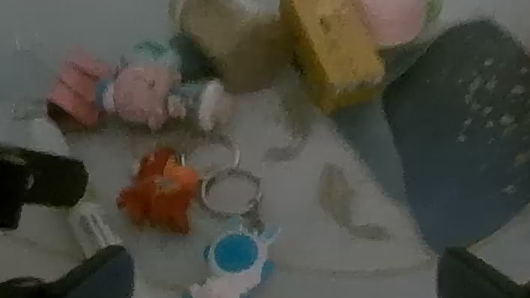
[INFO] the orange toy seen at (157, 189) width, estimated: 1.2 inches
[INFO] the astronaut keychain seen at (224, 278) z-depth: 8.3 inches
